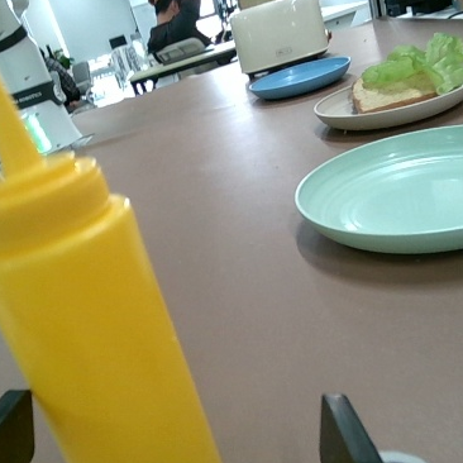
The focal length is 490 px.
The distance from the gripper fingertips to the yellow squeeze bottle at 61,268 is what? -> roughly 73 mm
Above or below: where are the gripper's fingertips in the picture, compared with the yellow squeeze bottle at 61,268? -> below
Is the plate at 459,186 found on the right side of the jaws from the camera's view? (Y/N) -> Y
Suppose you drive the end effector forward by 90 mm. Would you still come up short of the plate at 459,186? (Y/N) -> Y
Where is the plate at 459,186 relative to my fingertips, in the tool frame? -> right: 202 mm; up: 65 mm; forward: 218 mm
